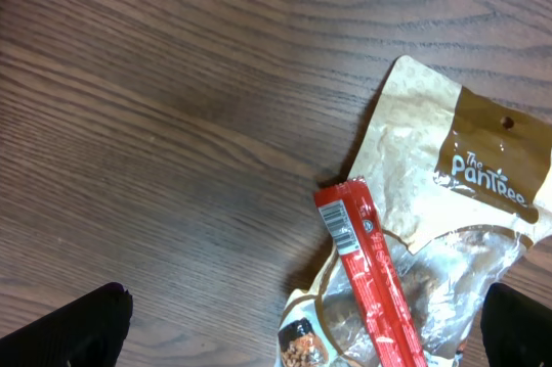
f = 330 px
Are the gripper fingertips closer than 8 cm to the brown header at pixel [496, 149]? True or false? false
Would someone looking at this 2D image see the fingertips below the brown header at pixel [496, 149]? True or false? true
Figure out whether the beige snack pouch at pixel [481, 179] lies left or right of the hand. right
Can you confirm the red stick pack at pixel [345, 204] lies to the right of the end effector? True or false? true
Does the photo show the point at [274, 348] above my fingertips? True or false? false
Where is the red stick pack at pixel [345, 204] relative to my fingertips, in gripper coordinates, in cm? right 2.8 cm, down 2.8 cm and forward 10.5 cm
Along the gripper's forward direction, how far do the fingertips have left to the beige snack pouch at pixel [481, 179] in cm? approximately 10.3 cm
